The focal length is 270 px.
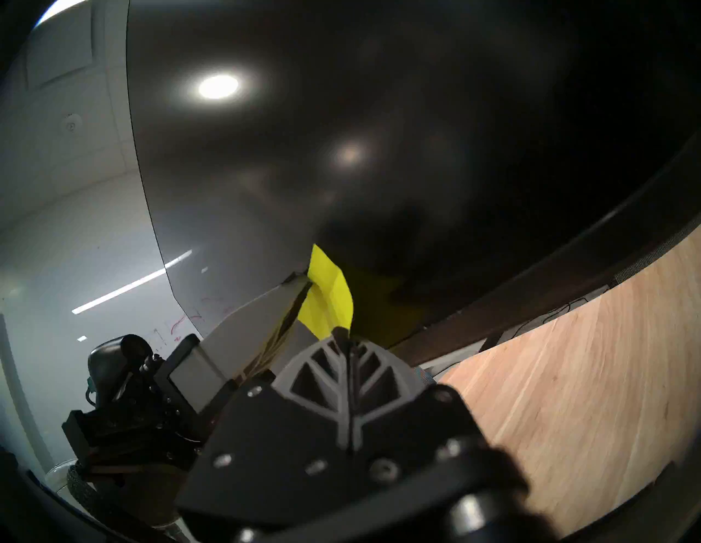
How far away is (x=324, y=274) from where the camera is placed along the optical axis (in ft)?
0.43

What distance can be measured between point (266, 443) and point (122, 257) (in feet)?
7.41

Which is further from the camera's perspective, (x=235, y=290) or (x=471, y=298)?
(x=235, y=290)

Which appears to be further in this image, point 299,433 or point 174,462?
point 174,462

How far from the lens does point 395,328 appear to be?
11.1 centimetres

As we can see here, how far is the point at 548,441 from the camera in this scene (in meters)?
0.25

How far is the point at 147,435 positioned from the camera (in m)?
0.10

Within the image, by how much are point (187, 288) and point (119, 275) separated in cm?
177.6

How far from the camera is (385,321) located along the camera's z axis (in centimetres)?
11.3

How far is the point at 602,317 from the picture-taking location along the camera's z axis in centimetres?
37.0

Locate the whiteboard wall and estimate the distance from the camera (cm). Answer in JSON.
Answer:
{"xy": [181, 322], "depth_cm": 165.1}

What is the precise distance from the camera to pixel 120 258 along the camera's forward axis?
1.67 meters

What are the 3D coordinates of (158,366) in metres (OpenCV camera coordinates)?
(-0.102, 0.055, 0.131)

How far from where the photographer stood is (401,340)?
11.0 cm

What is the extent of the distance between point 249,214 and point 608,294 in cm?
59.7

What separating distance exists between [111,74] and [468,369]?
2.40m

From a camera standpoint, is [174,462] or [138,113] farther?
[138,113]

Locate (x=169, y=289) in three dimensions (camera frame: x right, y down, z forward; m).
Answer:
(-1.210, 0.167, 1.719)
